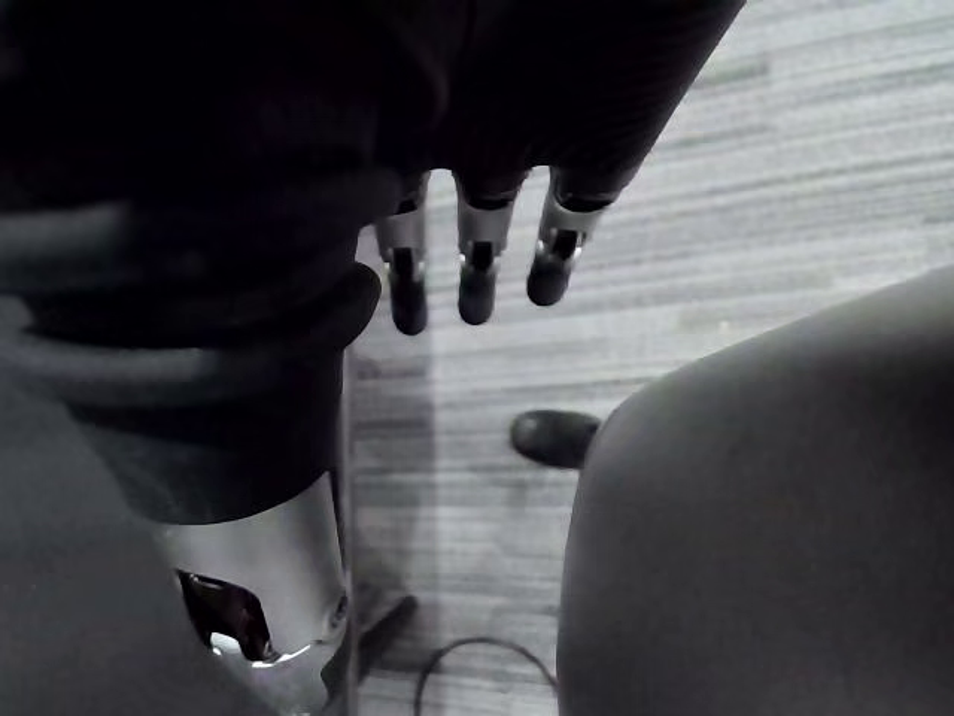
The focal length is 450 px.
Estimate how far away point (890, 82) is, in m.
0.484
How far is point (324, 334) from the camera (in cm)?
6.0
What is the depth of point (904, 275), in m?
0.465
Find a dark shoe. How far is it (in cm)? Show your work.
Position in the image: (555, 439)
Edge pixels: (549, 466), (557, 410)
Apparent size = √((557 - 549)² + (466 - 410)²) = 57 px
Real size ≈ 7.0 cm
Depth = focal length × real size / apparent size = 450 × 7.0 / 57 = 55.3 cm
